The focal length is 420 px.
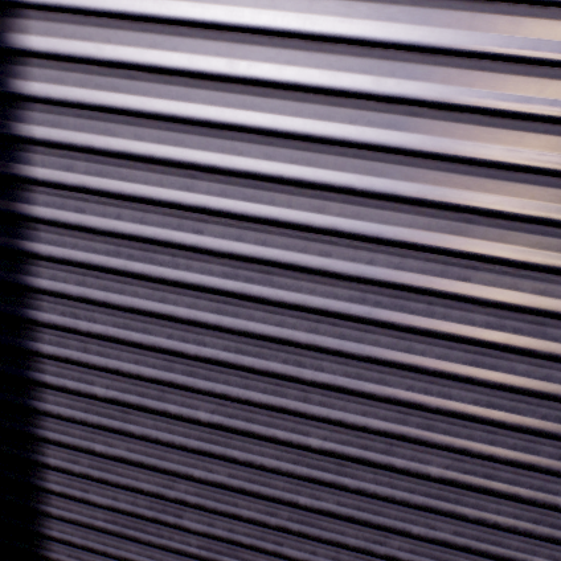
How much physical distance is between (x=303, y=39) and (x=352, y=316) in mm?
850

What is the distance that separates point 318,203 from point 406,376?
0.65 m

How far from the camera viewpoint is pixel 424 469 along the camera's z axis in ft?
5.08

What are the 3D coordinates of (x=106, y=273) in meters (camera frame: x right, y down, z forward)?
(-0.61, -0.03, 1.51)

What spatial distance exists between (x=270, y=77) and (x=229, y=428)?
1.24 m

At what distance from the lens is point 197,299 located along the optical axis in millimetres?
1478

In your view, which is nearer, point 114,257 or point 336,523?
point 114,257

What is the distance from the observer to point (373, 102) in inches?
44.9

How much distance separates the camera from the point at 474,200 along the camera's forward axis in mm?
1188

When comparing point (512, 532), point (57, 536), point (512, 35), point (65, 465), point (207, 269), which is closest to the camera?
point (512, 35)

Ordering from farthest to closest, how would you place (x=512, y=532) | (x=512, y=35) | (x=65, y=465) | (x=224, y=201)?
(x=65, y=465)
(x=512, y=532)
(x=224, y=201)
(x=512, y=35)

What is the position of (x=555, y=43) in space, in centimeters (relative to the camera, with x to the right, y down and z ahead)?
(70, -61, 101)

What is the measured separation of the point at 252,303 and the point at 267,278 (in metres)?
0.11

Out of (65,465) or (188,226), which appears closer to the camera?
(188,226)

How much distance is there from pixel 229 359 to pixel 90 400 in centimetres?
63

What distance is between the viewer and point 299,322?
4.70ft

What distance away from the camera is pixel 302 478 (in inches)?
65.6

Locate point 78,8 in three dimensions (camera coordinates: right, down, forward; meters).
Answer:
(-0.60, -0.81, 1.20)

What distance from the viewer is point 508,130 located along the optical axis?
110cm

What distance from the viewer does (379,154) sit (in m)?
1.19

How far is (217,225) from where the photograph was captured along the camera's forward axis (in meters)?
1.36

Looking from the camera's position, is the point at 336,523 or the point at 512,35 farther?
the point at 336,523

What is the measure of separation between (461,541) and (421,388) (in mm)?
645
